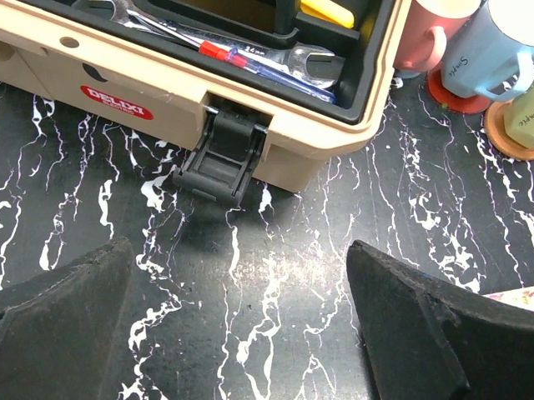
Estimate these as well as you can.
**Quick check: is the pink cup seen at (436,18) to the right of the end effector?**
yes

**Looking across the image horizontally, which side of the gripper fingers is the blue cup seen at (515,28) on?**
right

**If the gripper moves 20 cm straight forward, do its fingertips overshoot the position level with the pink cup seen at (436,18)?**
no

